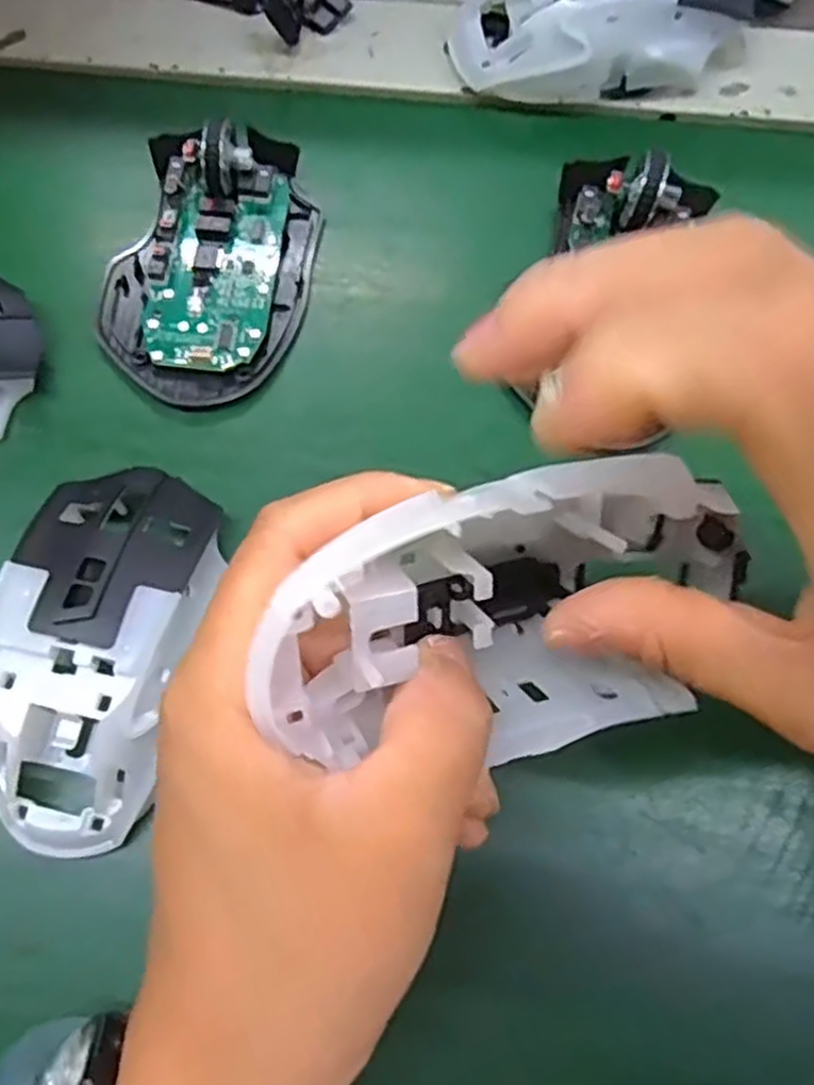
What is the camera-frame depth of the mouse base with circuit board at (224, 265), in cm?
28.6
